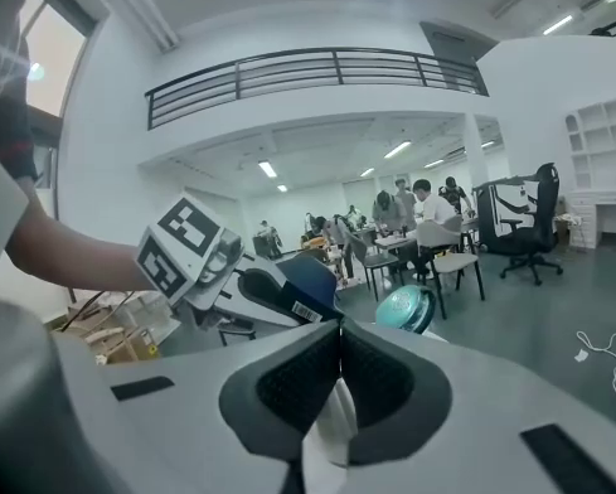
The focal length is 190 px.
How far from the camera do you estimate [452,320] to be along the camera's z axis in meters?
1.384

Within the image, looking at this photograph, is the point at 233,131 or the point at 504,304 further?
the point at 233,131

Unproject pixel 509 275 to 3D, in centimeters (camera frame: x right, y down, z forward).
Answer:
(241.6, 43.6, 156.1)

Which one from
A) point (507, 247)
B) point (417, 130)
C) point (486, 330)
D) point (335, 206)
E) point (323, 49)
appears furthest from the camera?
point (335, 206)

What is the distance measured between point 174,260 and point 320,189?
6.300 metres

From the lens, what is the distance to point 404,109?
90.61 inches

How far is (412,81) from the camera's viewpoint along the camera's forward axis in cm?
239.1

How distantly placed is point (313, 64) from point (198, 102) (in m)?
2.001

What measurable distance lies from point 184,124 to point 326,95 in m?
2.191

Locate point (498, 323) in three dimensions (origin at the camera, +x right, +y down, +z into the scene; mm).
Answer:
(1538, 703, 1080)

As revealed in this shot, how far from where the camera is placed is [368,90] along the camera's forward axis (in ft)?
7.370

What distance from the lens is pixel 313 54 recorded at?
90.53 inches

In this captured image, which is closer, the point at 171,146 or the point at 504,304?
the point at 504,304

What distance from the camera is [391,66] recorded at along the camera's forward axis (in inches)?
91.92

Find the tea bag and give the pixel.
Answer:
[300,301]

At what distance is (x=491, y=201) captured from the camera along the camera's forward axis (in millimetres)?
2046

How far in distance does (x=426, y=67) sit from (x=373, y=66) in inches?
50.74

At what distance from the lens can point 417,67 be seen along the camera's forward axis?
7.598 feet
